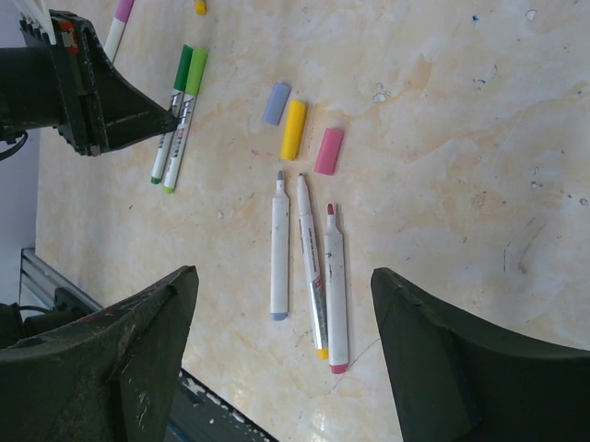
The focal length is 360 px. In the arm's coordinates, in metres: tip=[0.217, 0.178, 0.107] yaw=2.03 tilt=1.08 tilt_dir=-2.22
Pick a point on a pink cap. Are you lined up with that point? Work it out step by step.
Pink cap: pixel (333, 135)
Spot straight below the gripper: (387, 261)
Gap right in the picture ≈ -0.034 m
Gap up in the picture ≈ 0.083 m
Picture right, in the arm's axes = (cos(yaw), sin(yaw)) = (cos(2.03), sin(2.03)) = (-0.443, 0.896)
Picture up, in the arm's axes = (-sin(yaw), cos(yaw)) = (-0.896, -0.443)
Move = gap right * picture right + gap up * picture up = -0.034 * (-0.443, 0.896) + 0.083 * (-0.896, -0.443) = (-0.059, -0.067) m
Goal = tip + move = (0.217, 0.178) + (-0.059, -0.067) = (0.158, 0.111) m
Distance to move = sqrt((-0.059)^2 + (-0.067)^2) = 0.089 m
Lined up (within 0.02 m)? 0.089 >= 0.02, so no
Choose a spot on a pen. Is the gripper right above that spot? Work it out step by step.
Pen: pixel (306, 218)
Spot straight below the gripper: (387, 261)
Gap right in the picture ≈ -0.056 m
Gap up in the picture ≈ 0.028 m
Picture right, in the arm's axes = (cos(yaw), sin(yaw)) = (cos(2.03), sin(2.03)) = (-0.443, 0.896)
Picture up, in the arm's axes = (-sin(yaw), cos(yaw)) = (-0.896, -0.443)
Move = gap right * picture right + gap up * picture up = -0.056 * (-0.443, 0.896) + 0.028 * (-0.896, -0.443) = (0.000, -0.063) m
Goal = tip + move = (0.217, 0.178) + (0.000, -0.063) = (0.217, 0.115) m
Distance to move = sqrt(0.000^2 + (-0.063)^2) = 0.063 m
Lined up (within 0.02 m)? 0.063 >= 0.02, so no
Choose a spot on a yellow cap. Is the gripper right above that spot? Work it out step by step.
Yellow cap: pixel (296, 119)
Spot straight below the gripper: (387, 261)
Gap right in the picture ≈ -0.061 m
Gap up in the picture ≈ 0.098 m
Picture right, in the arm's axes = (cos(yaw), sin(yaw)) = (cos(2.03), sin(2.03)) = (-0.443, 0.896)
Picture up, in the arm's axes = (-sin(yaw), cos(yaw)) = (-0.896, -0.443)
Move = gap right * picture right + gap up * picture up = -0.061 * (-0.443, 0.896) + 0.098 * (-0.896, -0.443) = (-0.061, -0.098) m
Goal = tip + move = (0.217, 0.178) + (-0.061, -0.098) = (0.156, 0.080) m
Distance to move = sqrt((-0.061)^2 + (-0.098)^2) = 0.115 m
Lined up (within 0.02 m)? 0.115 >= 0.02, so no
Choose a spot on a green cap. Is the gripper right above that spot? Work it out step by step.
Green cap: pixel (187, 51)
Spot straight below the gripper: (387, 261)
Gap right in the picture ≈ -0.189 m
Gap up in the picture ≈ 0.188 m
Picture right, in the arm's axes = (cos(yaw), sin(yaw)) = (cos(2.03), sin(2.03)) = (-0.443, 0.896)
Picture up, in the arm's axes = (-sin(yaw), cos(yaw)) = (-0.896, -0.443)
Move = gap right * picture right + gap up * picture up = -0.189 * (-0.443, 0.896) + 0.188 * (-0.896, -0.443) = (-0.085, -0.253) m
Goal = tip + move = (0.217, 0.178) + (-0.085, -0.253) = (0.132, -0.075) m
Distance to move = sqrt((-0.085)^2 + (-0.253)^2) = 0.267 m
Lined up (within 0.02 m)? 0.267 >= 0.02, so no
